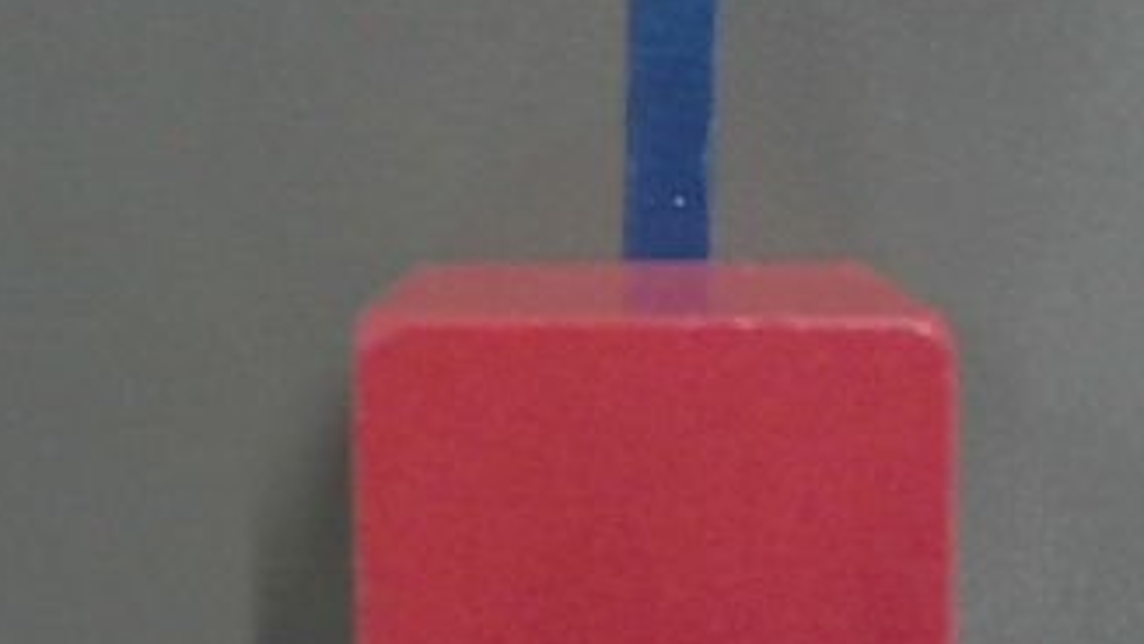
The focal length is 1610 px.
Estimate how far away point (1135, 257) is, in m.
0.18
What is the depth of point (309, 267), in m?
0.19
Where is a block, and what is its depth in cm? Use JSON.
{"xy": [652, 488], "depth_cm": 13.3}
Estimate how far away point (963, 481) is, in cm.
18.6
